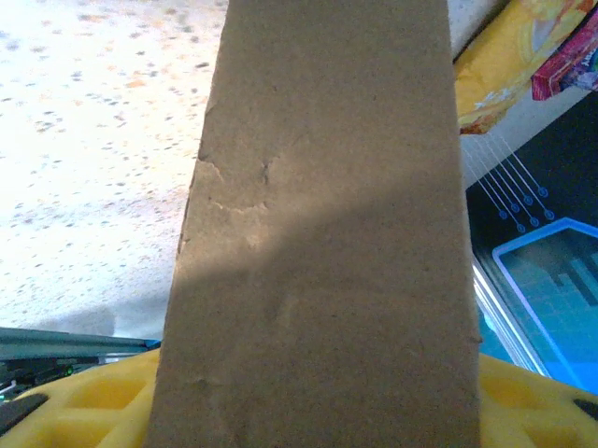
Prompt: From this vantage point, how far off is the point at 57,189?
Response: Approximately 157 millimeters.

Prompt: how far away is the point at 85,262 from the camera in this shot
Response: The camera is 235 millimeters from the point at 85,262.

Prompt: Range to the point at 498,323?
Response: I'd estimate 829 millimeters.

